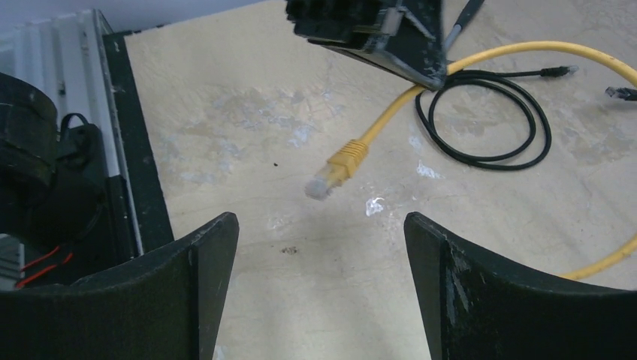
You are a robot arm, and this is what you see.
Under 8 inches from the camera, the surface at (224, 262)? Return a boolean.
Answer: true
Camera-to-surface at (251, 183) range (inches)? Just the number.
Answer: 12.6
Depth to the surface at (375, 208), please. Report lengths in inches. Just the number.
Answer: 12.3
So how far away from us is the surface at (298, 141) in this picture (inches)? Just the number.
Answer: 13.6
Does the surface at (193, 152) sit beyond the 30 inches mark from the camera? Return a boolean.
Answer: false
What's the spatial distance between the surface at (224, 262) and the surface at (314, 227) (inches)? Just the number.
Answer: 7.0
